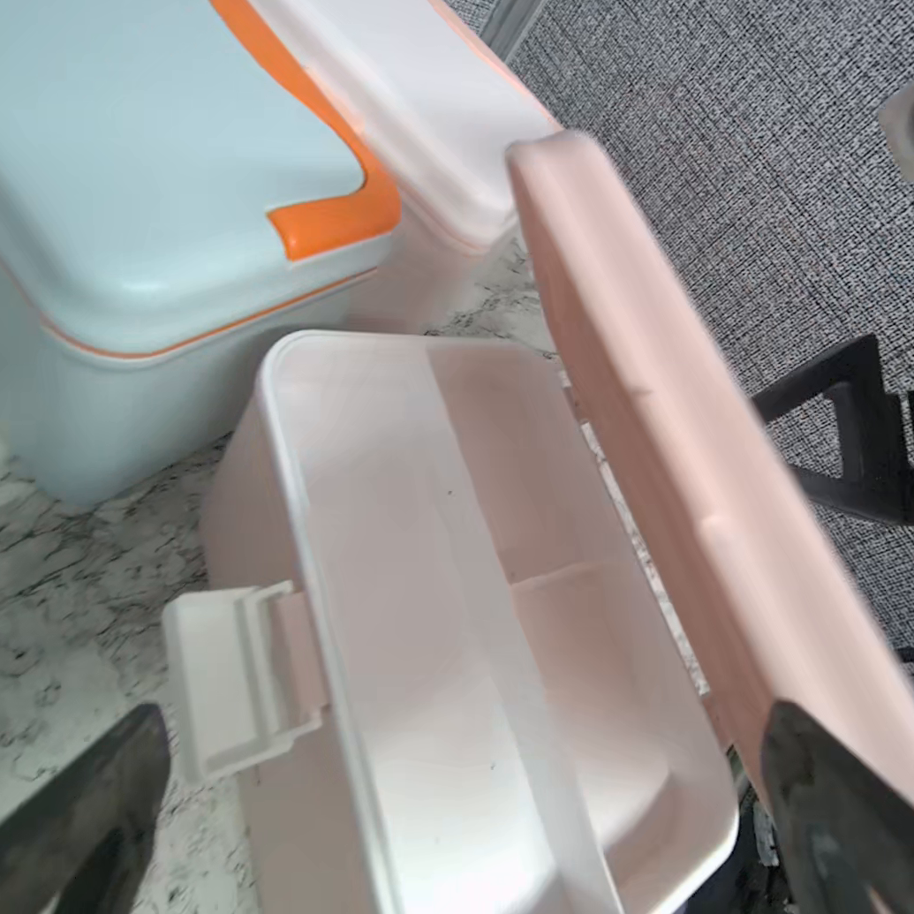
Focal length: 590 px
Q: To center the gripper on the white latch located at (248, 699), go left or right?
A: left
Q: I want to know how far the white latch located at (248, 699) is from the camera. I need it in millimeters. A rough figure will do.
A: 162
